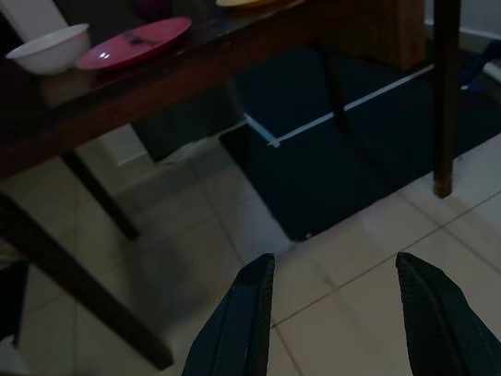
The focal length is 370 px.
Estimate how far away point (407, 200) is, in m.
1.12
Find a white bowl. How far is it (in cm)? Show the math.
Position in the image: (50, 54)
Opposite edges: (20, 65), (89, 40)
Size in pixels = √((89 − 20)² + (65 − 40)²) = 73 px
True size ≈ 12.9 cm
Depth = focal length × true size ÷ size in pixels = 370 × 12.9 ÷ 73 = 65.4 cm
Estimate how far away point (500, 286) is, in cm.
84.6
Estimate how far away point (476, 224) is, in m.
0.98
